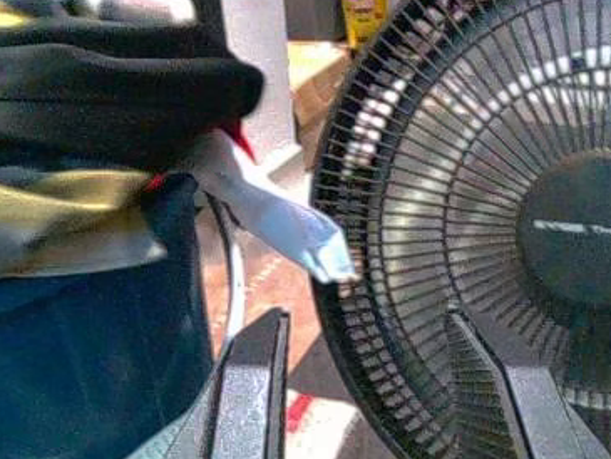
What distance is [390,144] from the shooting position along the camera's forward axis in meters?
0.41

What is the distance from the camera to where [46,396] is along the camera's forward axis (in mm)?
338

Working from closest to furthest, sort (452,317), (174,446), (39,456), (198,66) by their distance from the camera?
(174,446)
(452,317)
(198,66)
(39,456)

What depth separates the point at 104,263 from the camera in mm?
289

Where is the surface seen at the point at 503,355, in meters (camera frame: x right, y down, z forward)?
(0.026, 0.017, 0.091)

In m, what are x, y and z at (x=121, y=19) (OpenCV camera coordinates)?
(-0.102, -0.116, 0.378)

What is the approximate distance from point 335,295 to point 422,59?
0.496ft

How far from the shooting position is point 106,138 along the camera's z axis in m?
0.27

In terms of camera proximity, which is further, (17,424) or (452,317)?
(17,424)

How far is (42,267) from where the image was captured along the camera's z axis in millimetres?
278

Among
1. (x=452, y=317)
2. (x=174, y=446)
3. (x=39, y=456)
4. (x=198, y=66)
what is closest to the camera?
(x=174, y=446)

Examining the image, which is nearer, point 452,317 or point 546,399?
point 546,399

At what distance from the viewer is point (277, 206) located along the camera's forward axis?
37.5 cm

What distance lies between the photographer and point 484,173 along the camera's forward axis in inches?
14.92

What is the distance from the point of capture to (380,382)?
41.6cm

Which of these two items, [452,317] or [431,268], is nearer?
[452,317]

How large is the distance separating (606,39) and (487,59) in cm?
6.0

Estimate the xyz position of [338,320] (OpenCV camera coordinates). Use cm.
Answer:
(2.0, 5.8, 42.8)

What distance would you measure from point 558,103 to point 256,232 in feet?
0.58

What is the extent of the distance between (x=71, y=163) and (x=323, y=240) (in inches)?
6.77

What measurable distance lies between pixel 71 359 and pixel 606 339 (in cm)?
27.3

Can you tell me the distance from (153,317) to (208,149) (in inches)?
4.14

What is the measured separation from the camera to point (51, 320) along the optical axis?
0.32 metres
